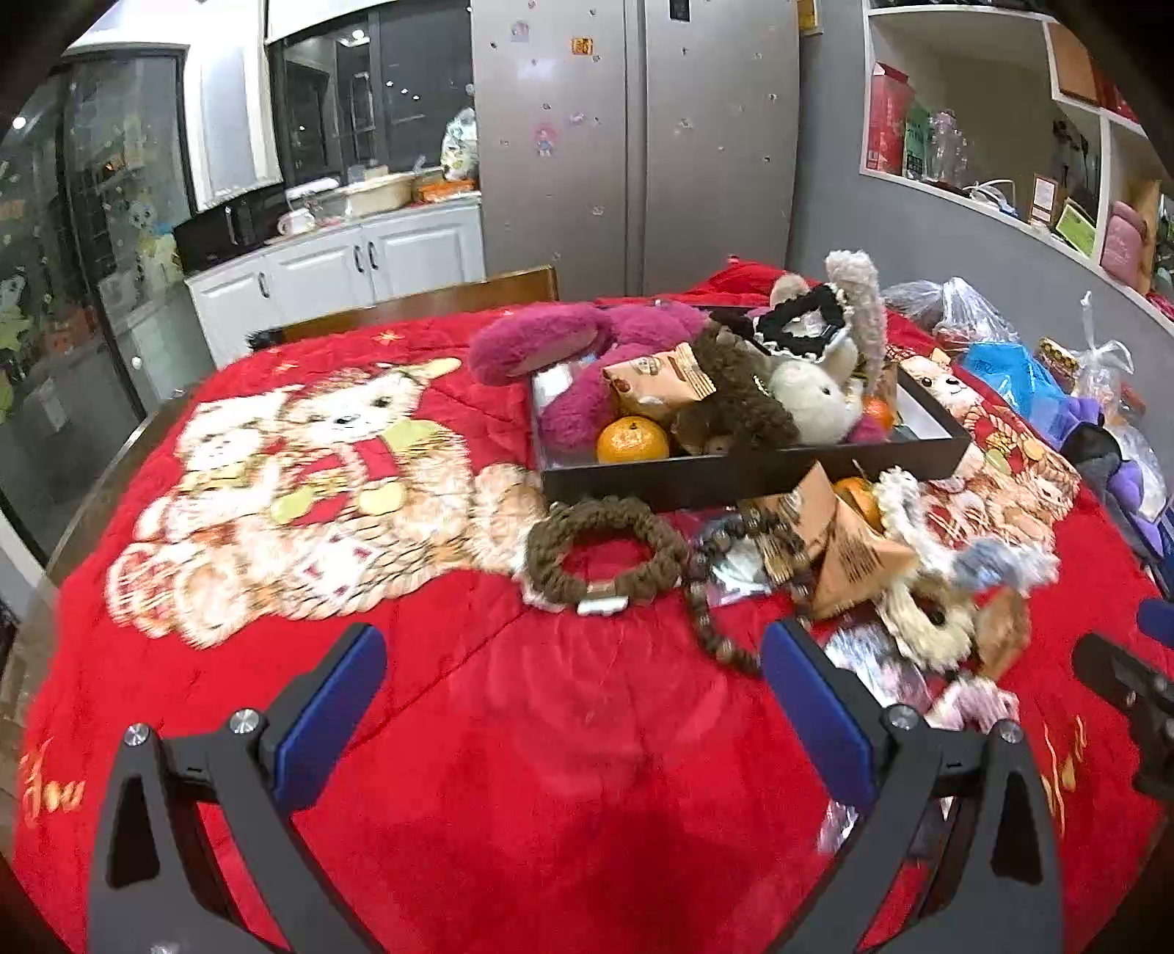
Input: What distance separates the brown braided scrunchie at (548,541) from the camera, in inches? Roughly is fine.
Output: The depth is 8in.
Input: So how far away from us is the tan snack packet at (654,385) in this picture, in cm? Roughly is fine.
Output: Around 23cm.
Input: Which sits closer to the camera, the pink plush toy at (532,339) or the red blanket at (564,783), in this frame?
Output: That's the red blanket.
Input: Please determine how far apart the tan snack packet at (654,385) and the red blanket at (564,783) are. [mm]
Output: The distance is about 191mm.
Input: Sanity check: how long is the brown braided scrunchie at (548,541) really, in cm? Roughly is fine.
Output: Approximately 7cm.
